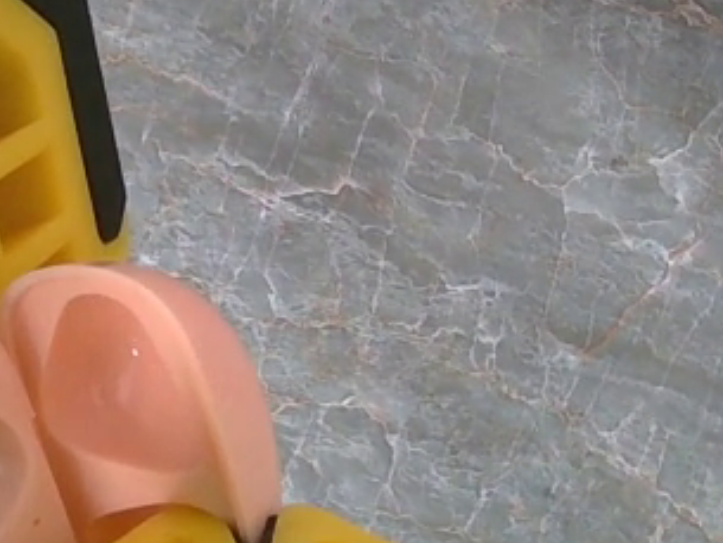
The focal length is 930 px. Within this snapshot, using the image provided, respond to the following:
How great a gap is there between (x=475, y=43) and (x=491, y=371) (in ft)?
0.29

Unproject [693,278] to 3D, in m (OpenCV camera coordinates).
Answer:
(0.083, 0.001, 0.243)

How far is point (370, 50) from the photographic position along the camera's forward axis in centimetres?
25.4

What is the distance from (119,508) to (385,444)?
171 millimetres

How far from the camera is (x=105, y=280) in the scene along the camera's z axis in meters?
0.08

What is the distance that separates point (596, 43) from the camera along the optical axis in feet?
0.81

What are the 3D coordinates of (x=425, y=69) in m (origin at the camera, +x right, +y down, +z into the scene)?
(0.017, -0.055, 0.252)

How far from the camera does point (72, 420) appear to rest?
3.37 inches

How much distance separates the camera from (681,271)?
24.3 cm

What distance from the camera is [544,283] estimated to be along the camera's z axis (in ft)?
0.81

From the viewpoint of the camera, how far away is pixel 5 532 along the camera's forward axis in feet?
0.26

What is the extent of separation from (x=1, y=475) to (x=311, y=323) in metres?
0.18

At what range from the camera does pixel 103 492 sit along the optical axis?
0.288ft

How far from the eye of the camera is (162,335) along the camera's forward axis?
79 mm

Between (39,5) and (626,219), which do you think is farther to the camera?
(626,219)

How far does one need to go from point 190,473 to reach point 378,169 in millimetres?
177

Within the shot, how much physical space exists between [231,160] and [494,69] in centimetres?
7.6

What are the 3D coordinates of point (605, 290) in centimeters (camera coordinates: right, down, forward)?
(6.2, 0.4, 24.6)

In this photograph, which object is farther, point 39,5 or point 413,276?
point 413,276

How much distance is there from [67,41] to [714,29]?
7.60 inches

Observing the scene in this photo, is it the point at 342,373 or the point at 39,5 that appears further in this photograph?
the point at 342,373
